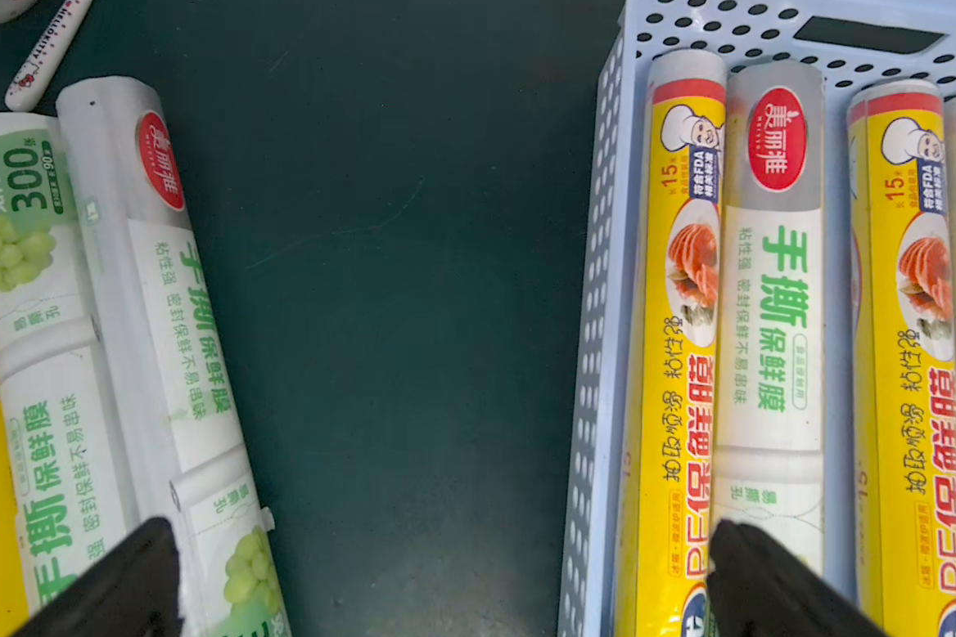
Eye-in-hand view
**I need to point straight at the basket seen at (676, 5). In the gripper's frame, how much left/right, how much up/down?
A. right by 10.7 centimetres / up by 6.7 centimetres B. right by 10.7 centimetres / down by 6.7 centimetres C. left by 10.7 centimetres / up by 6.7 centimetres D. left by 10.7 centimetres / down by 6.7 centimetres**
A

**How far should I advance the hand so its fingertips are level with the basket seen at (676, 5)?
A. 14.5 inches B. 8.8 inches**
B

